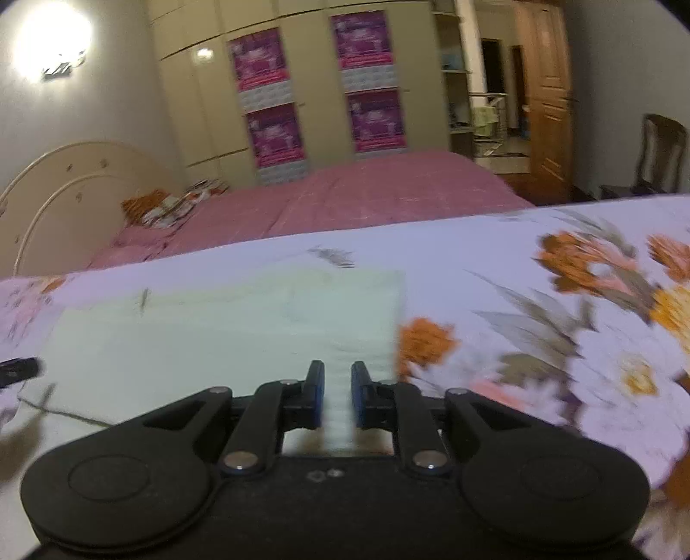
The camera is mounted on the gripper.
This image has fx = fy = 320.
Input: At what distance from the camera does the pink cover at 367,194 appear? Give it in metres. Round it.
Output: 1.2
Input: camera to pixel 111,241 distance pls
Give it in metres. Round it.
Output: 1.3
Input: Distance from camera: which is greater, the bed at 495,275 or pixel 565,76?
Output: pixel 565,76
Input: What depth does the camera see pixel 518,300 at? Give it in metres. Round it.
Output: 0.2
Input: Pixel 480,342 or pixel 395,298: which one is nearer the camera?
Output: pixel 480,342
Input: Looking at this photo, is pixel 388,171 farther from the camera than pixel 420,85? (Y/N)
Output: N
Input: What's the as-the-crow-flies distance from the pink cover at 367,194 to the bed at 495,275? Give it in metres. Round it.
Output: 1.0
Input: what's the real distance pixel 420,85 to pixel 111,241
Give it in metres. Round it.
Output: 2.1
